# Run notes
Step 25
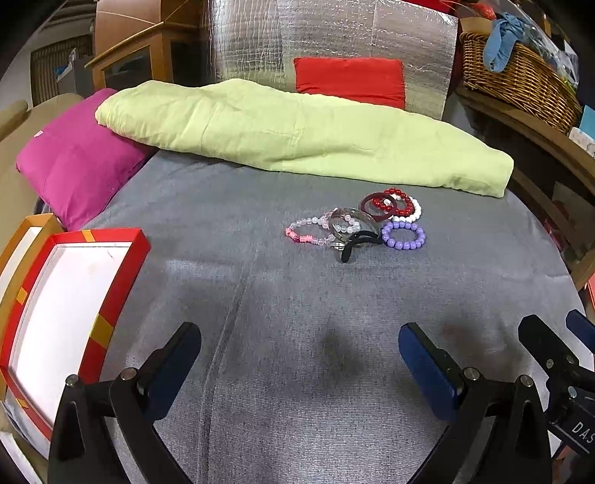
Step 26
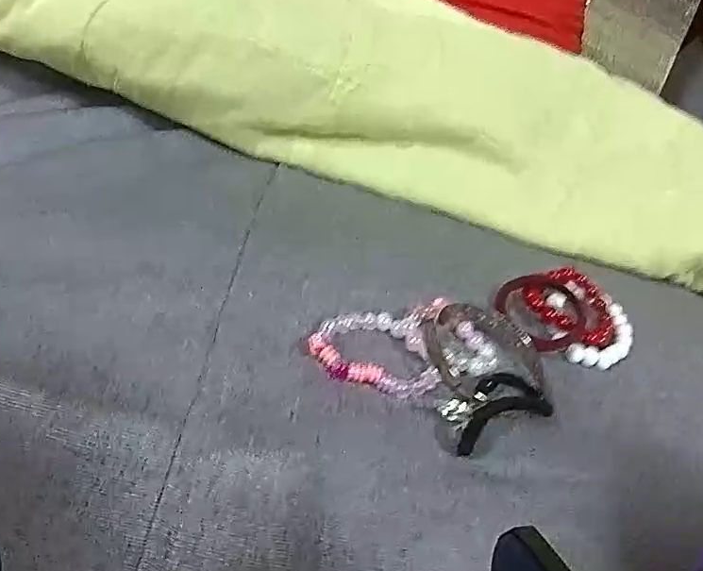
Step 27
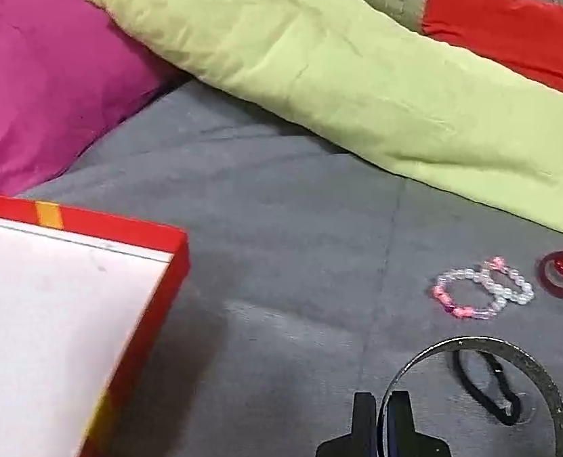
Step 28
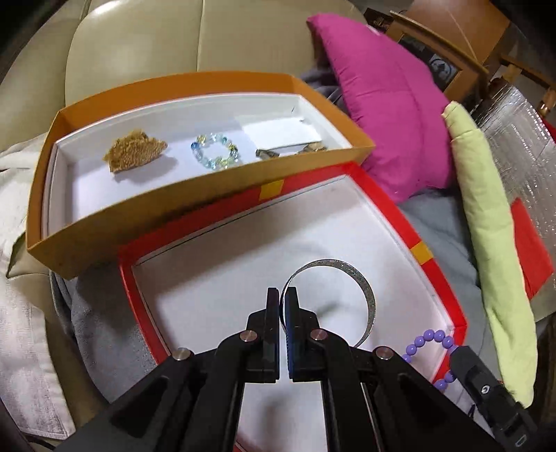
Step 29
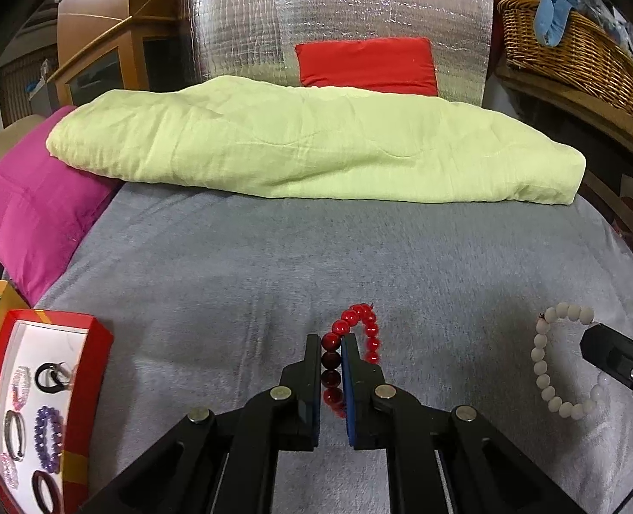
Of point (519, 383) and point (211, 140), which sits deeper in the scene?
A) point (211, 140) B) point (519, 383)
A

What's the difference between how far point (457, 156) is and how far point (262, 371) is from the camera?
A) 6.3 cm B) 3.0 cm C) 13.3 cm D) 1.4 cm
C

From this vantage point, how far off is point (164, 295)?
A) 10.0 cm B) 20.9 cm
B

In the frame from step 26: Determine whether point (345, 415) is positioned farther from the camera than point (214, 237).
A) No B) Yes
A

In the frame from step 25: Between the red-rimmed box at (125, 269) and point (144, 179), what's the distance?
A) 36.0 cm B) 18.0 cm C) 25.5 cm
C

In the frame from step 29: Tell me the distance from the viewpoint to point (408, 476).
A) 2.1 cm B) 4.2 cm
B

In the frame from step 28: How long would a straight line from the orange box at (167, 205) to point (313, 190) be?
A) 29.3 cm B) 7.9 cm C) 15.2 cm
C

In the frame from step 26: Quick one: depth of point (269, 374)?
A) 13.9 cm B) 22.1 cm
B

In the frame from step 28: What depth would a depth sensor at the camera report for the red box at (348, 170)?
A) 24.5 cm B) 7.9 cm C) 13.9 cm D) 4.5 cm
A

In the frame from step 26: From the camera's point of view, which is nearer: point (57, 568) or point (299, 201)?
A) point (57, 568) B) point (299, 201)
A

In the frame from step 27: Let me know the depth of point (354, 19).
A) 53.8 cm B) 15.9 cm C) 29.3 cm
A

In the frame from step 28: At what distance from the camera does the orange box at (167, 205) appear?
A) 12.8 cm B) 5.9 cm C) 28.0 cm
A

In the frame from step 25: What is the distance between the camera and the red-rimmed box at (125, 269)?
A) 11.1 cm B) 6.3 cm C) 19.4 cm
C

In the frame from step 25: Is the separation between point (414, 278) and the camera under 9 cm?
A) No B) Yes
A

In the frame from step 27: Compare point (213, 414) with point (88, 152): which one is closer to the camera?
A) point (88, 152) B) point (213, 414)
B

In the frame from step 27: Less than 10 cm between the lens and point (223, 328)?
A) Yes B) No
B

